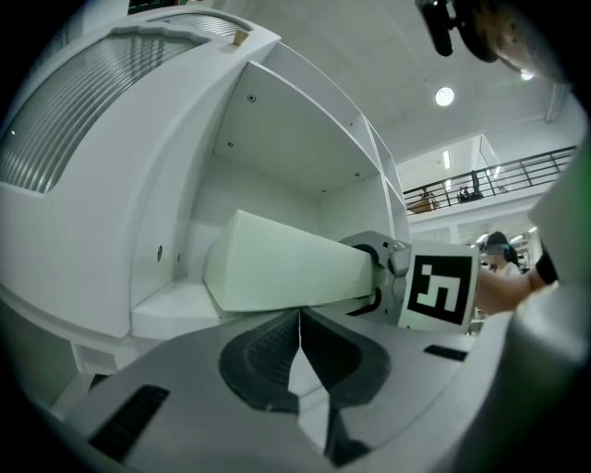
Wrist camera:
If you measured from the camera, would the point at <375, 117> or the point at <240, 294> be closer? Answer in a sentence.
It looks like the point at <240, 294> is nearer.
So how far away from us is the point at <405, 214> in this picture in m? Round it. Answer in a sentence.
I'd estimate 0.50 metres.
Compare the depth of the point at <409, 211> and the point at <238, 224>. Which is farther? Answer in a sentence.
The point at <409, 211> is the farther one.
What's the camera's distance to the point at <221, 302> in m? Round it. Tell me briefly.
About 0.08 metres.
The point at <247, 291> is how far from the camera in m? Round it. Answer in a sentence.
I'd say 0.09 metres.
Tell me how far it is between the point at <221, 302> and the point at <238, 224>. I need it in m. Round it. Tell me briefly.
Close to 0.05 metres.
